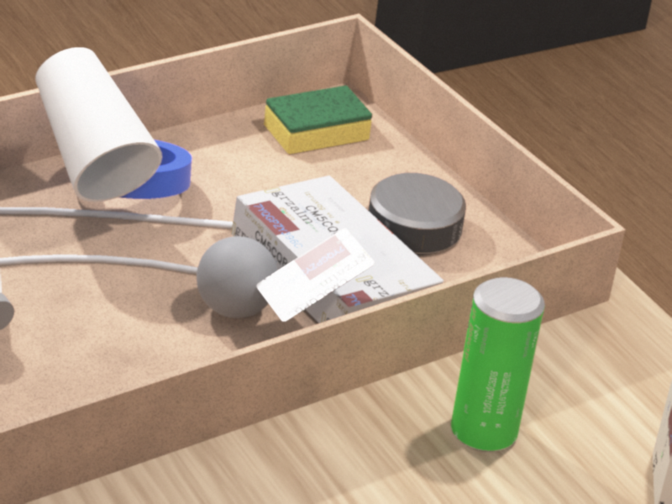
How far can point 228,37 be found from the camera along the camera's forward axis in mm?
3426

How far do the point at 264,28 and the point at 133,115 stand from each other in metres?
1.83

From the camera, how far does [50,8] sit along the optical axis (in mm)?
3443

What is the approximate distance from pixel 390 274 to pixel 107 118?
0.27m

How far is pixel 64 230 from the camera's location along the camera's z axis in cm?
170.4

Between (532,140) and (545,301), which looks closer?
(545,301)

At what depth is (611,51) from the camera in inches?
138.85

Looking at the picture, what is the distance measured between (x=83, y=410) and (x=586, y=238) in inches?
18.50

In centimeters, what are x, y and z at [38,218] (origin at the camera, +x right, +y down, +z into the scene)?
(-25.7, -2.9, 171.4)

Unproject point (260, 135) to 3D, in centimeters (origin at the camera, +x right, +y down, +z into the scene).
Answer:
(-7.0, -10.9, 186.0)

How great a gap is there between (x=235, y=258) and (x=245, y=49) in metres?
0.33

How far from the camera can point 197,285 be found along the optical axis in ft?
5.29

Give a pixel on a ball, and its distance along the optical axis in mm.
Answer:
(234, 276), 1586 mm

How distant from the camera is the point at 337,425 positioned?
153.7cm

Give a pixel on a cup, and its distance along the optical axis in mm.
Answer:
[95,127], 1630 mm

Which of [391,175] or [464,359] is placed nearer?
[464,359]

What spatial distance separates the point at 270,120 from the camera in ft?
6.09

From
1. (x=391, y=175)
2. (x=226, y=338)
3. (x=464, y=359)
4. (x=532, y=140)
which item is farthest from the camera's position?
(x=532, y=140)

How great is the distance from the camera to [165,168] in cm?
171.3
